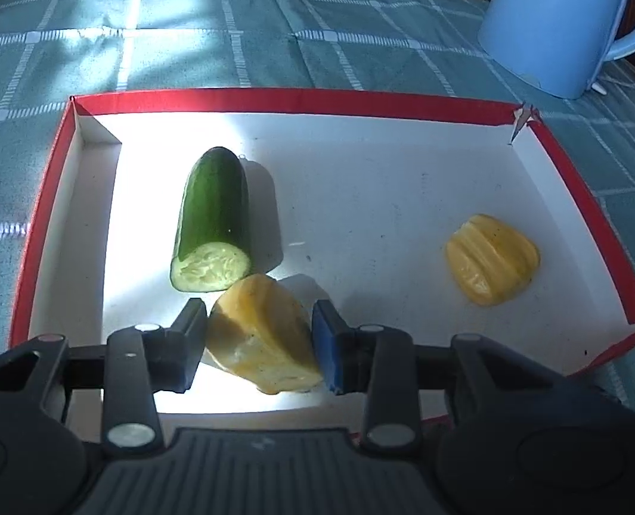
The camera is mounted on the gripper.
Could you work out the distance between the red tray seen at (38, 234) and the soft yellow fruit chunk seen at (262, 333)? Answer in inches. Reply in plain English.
The direct distance between the red tray seen at (38, 234) and the soft yellow fruit chunk seen at (262, 333) works out to 4.3 in.

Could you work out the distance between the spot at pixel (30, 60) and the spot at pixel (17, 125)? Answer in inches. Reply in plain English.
The direct distance between the spot at pixel (30, 60) and the spot at pixel (17, 125) works out to 3.4 in.

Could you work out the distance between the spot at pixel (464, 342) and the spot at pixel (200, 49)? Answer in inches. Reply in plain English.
The direct distance between the spot at pixel (464, 342) and the spot at pixel (200, 49) works out to 12.5 in.

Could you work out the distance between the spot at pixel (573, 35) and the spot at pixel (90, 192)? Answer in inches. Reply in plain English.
The direct distance between the spot at pixel (573, 35) and the spot at pixel (90, 192) works out to 18.5 in.

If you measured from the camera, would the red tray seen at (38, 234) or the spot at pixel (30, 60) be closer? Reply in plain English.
Checking the red tray seen at (38, 234) against the spot at pixel (30, 60), the one with less depth is the red tray seen at (38, 234).

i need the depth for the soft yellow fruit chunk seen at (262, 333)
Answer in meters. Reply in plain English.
In camera coordinates, the soft yellow fruit chunk seen at (262, 333) has a depth of 0.135 m.

